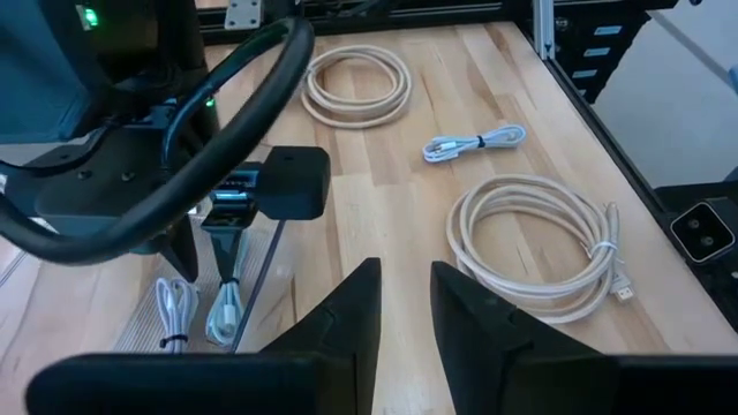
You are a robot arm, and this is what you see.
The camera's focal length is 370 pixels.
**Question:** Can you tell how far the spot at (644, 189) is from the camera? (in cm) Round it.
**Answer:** Maybe 39 centimetres.

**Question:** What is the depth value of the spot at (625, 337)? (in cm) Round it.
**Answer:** It's about 31 centimetres away.

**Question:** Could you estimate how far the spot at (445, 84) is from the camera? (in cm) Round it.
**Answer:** Roughly 50 centimetres.

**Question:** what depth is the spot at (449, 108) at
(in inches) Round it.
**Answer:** It's 19 inches away.

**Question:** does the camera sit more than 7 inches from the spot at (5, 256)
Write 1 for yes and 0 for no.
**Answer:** 1

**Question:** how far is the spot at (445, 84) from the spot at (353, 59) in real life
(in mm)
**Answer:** Somewhere around 137 millimetres.

